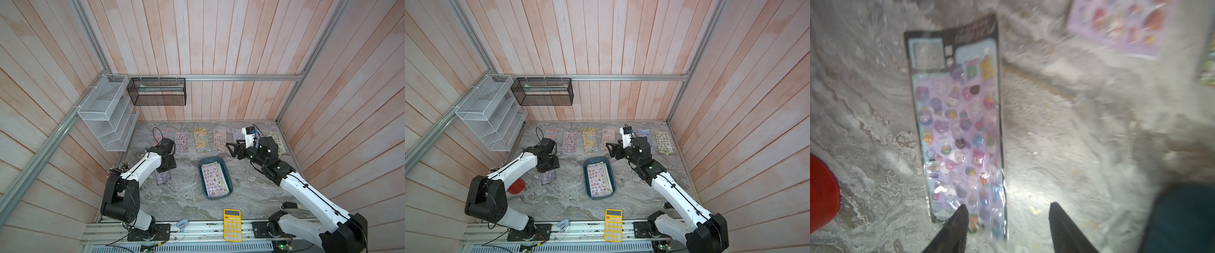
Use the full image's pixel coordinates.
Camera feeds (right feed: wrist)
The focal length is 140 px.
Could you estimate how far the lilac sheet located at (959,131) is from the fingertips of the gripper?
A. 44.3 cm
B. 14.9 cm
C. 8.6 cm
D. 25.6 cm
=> C
